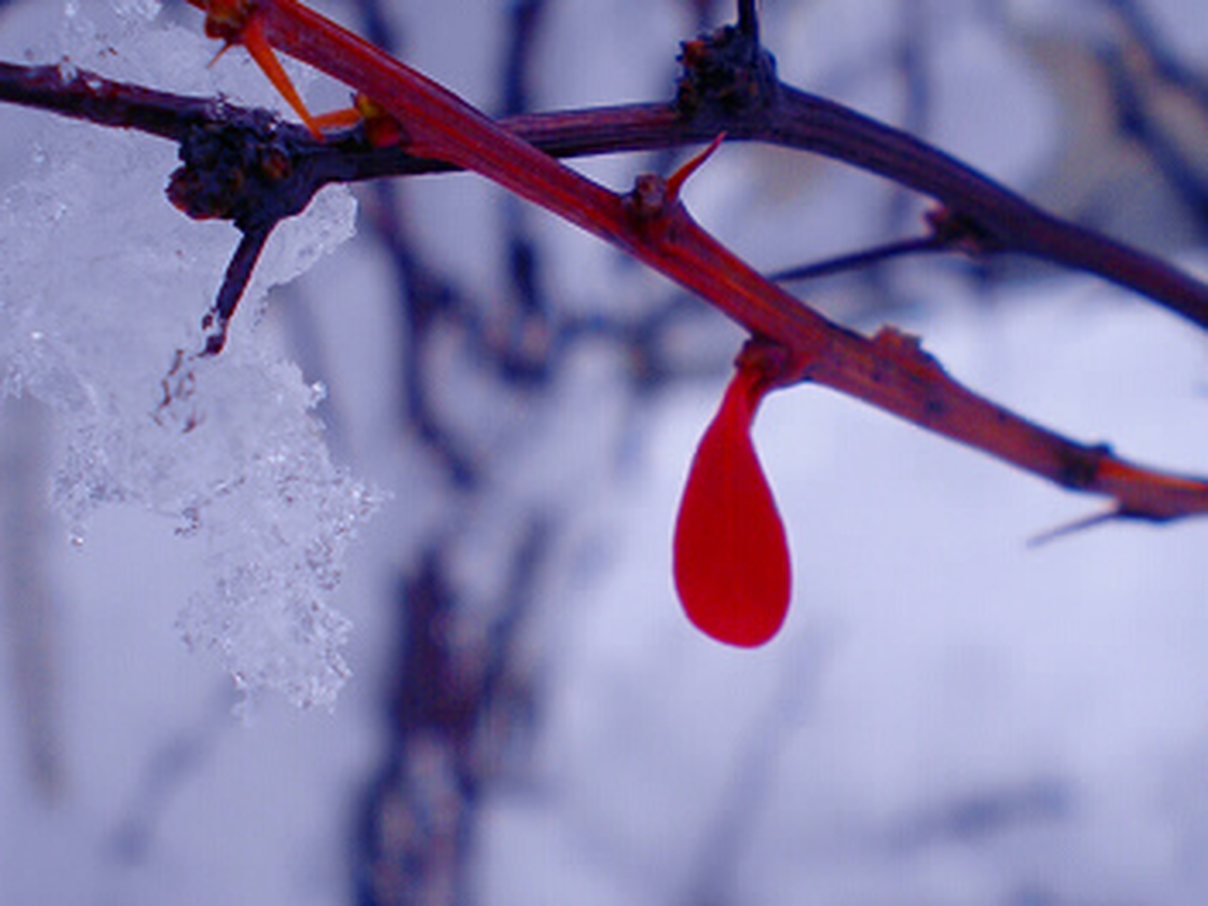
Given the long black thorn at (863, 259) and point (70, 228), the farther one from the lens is the long black thorn at (863, 259).
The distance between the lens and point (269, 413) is eight centimetres.
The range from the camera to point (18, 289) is seven centimetres.
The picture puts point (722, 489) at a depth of eight centimetres.
